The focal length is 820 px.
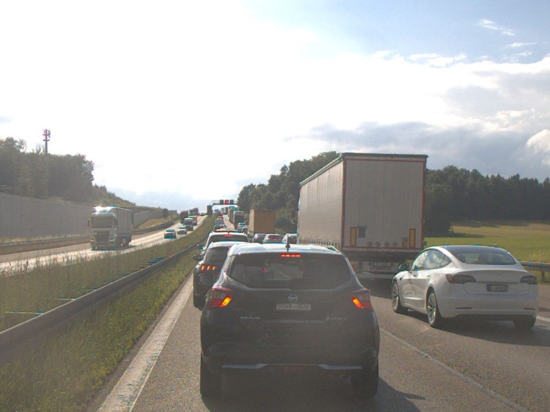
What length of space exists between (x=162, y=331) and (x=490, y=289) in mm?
5568

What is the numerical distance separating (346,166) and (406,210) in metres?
2.22

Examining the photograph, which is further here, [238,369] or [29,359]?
[29,359]

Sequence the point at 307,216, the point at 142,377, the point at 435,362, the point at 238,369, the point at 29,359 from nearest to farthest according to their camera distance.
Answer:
the point at 238,369, the point at 29,359, the point at 142,377, the point at 435,362, the point at 307,216

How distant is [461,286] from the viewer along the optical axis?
14.1 metres

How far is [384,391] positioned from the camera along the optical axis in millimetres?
7639

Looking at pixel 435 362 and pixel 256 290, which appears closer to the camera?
pixel 256 290

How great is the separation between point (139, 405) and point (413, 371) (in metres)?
3.72

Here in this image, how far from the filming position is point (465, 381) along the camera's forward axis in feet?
30.0

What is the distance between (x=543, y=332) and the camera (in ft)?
46.4

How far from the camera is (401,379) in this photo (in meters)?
9.09

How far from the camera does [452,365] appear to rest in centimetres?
1034

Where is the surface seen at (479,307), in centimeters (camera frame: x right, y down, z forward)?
(343, 164, 1395)

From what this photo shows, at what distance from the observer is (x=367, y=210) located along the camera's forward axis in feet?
82.8

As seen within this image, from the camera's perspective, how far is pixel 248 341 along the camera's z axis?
7.45m

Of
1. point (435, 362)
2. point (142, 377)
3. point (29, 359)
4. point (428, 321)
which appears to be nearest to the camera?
point (29, 359)

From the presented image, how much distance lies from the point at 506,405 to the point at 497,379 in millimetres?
1549

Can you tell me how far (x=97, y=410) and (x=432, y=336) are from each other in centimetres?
746

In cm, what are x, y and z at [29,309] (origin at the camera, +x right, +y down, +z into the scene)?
(-265, 107, 875)

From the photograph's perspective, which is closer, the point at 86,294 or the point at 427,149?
the point at 86,294

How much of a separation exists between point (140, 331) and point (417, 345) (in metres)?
4.24

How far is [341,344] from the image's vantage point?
293 inches

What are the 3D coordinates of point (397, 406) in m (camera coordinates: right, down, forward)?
(1.12, 1.76, 7.56)
